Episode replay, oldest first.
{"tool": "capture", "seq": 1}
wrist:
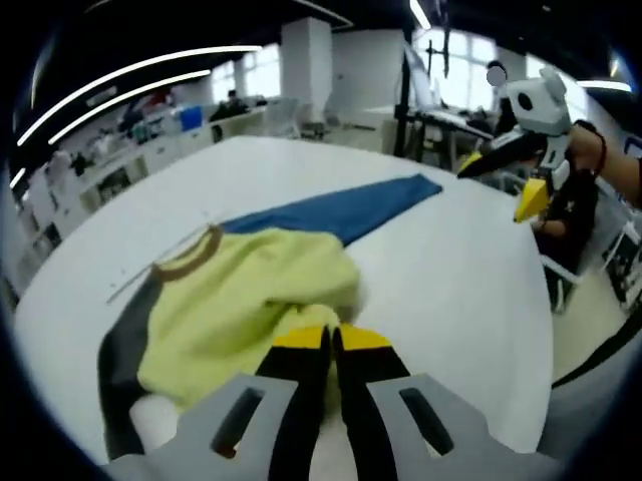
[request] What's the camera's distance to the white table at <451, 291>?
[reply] Roughly 22cm.
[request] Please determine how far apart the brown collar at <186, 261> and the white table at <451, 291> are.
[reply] Approximately 35cm.
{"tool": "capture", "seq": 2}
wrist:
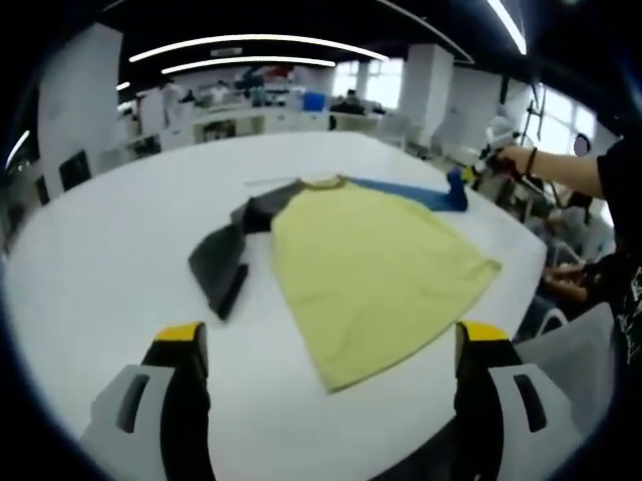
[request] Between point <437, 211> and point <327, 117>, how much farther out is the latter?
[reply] 182cm farther.
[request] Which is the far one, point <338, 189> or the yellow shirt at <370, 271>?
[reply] Point <338, 189>, by depth.
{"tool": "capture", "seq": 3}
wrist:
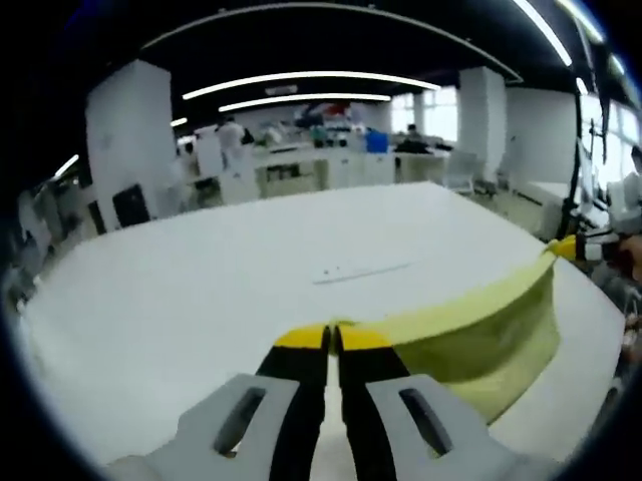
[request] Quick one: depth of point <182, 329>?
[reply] 29cm or so.
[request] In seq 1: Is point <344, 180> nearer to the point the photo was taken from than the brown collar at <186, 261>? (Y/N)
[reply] N
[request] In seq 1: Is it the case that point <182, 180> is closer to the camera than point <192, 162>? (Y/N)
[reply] Y
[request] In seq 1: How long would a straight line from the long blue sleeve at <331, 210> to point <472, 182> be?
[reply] It comes to 42cm.
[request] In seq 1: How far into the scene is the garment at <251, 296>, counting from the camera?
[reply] Roughly 21cm.
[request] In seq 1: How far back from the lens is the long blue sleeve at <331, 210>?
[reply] The camera is 35cm from the long blue sleeve at <331, 210>.
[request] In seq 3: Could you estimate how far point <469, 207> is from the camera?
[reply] Depth: 71cm.
